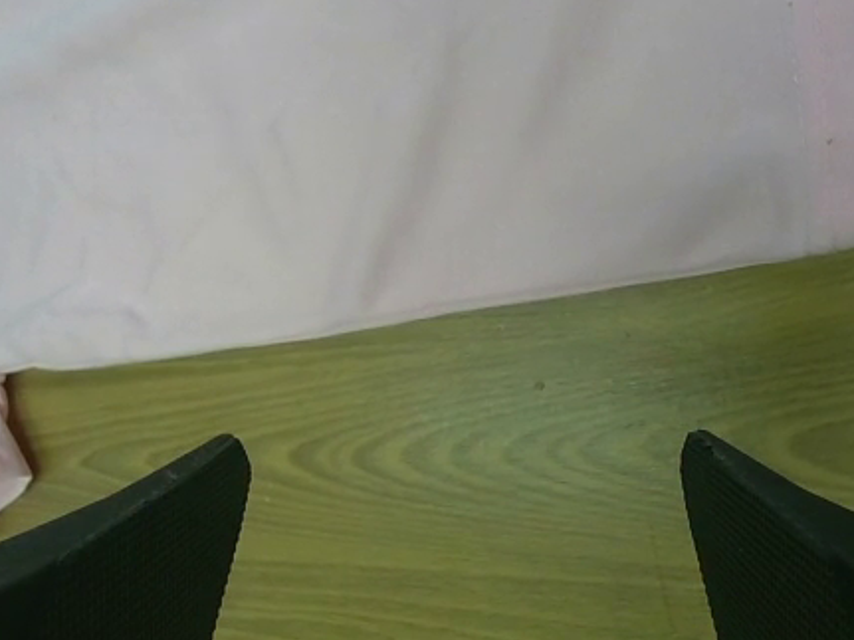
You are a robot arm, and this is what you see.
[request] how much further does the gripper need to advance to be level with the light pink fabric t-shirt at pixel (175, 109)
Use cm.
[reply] approx. 16.4 cm
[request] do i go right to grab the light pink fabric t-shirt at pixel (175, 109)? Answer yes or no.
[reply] no
